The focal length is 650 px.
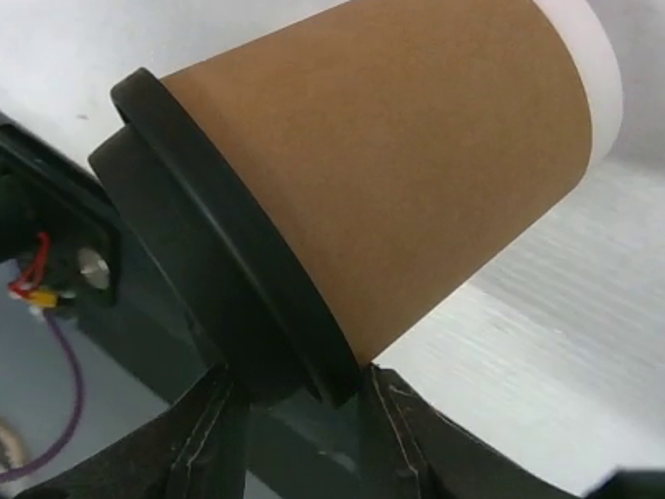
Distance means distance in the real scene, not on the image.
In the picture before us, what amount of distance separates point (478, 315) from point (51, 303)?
33.3 cm

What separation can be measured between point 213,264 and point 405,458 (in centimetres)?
4.8

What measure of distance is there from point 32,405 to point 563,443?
0.552m

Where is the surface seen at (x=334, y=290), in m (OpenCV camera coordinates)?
(0.000, 0.008, 0.118)

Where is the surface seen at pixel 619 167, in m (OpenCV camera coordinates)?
(0.091, -0.026, 0.209)

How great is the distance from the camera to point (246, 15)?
27.3 centimetres

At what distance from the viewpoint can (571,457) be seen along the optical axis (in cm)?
26.7

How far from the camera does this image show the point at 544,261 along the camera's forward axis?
0.782 ft

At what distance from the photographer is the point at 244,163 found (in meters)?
0.114

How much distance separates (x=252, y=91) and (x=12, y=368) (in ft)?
2.015

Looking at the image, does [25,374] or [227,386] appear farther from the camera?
[25,374]

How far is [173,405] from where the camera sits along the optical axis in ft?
0.337

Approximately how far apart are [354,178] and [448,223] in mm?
24

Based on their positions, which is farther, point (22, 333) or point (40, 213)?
point (22, 333)

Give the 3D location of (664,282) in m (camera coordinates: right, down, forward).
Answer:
(0.109, 0.011, 0.215)

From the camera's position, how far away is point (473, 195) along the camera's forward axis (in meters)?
0.134

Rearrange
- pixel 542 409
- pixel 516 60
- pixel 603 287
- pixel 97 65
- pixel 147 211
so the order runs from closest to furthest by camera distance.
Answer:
pixel 147 211, pixel 516 60, pixel 603 287, pixel 542 409, pixel 97 65

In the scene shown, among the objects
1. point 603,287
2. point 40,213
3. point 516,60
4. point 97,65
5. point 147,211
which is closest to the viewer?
point 147,211

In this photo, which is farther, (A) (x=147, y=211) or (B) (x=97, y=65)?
(B) (x=97, y=65)

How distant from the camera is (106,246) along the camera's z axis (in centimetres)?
40.8

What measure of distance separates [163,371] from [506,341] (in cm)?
26.4

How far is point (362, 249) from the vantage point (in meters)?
0.120

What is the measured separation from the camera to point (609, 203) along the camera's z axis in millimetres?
216
